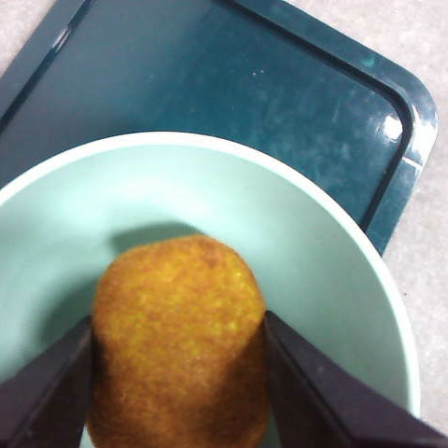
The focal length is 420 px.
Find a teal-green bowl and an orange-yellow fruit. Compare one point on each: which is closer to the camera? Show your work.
Teal-green bowl: at (16, 271), depth ~ 12.5 cm
Orange-yellow fruit: at (178, 337), depth ~ 10.2 cm
Compare the depths: 10.2 < 12.5
Closer: orange-yellow fruit
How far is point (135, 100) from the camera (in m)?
0.17
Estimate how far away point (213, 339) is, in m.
0.10
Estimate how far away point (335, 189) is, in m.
0.17
